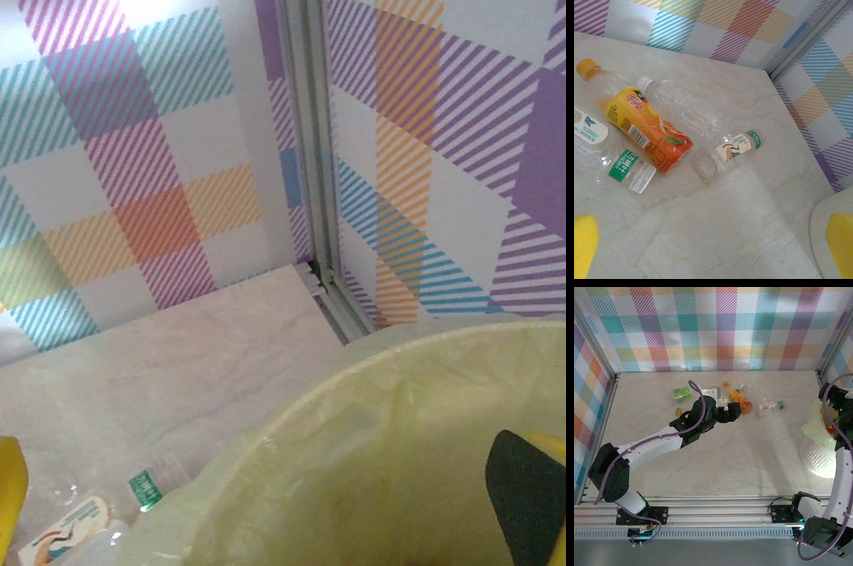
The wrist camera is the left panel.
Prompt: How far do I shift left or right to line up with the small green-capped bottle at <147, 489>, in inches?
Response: 3.7 to the left

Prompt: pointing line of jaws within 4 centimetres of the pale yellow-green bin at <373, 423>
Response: No.

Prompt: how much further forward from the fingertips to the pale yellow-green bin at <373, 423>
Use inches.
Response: 3.2

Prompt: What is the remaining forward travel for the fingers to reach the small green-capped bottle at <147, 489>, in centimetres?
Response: 22.7

